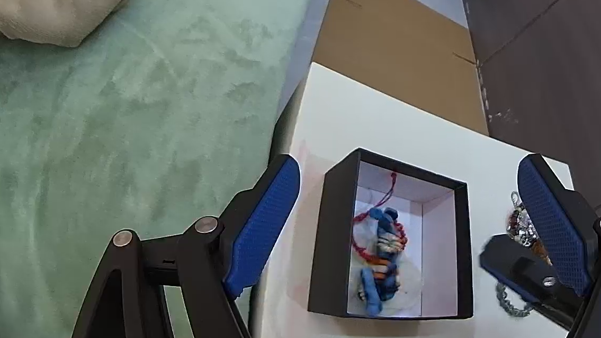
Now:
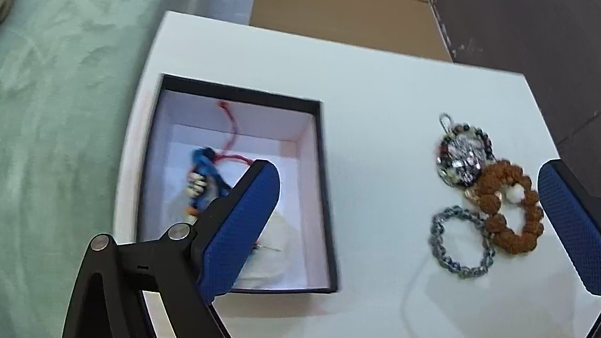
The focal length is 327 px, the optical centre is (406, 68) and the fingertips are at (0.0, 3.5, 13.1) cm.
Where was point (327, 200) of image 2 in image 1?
[468, 257]
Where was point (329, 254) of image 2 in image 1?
[462, 293]
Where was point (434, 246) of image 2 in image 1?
[500, 292]
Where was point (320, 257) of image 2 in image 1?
[451, 294]
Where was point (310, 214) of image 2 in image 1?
[435, 261]
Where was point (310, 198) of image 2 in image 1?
[438, 250]
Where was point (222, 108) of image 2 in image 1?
[391, 177]
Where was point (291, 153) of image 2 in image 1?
[417, 212]
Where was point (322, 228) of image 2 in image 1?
[457, 275]
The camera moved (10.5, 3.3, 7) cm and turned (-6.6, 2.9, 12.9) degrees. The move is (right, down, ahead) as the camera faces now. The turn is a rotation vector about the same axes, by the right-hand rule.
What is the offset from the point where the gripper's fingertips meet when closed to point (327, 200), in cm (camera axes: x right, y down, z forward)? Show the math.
Match in image 1: (468, 257)
Lens distortion: too large to triangulate
Estimated depth ≈ 16.2 cm
Right of the camera ≈ -4.3 cm
Down from the camera ≈ 7.1 cm
From the fingertips = (right, down, depth) − fingertips = (-4.3, 7.1, 16.2) − (0.0, 3.5, 13.1) = (-4.3, 3.6, 3.1) cm
Between the fingers? no
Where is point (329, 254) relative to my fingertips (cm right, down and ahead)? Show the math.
Match in image 1: (462, 293)
Lens distortion: too large to triangulate
Estimated depth ≈ 14.3 cm
Right of the camera ≈ -3.9 cm
Down from the camera ≈ 9.4 cm
From the fingertips = (right, down, depth) − fingertips = (-3.9, 9.4, 14.3) − (0.0, 3.5, 13.1) = (-3.9, 5.9, 1.2) cm
Between the fingers? no
